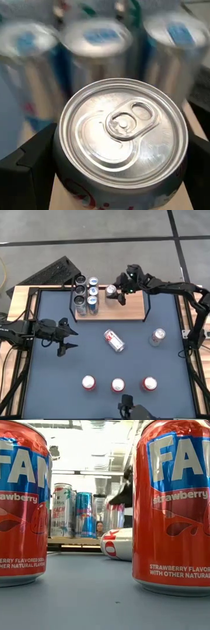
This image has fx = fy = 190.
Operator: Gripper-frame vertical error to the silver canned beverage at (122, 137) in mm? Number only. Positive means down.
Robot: -15
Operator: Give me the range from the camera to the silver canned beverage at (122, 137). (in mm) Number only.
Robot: 80
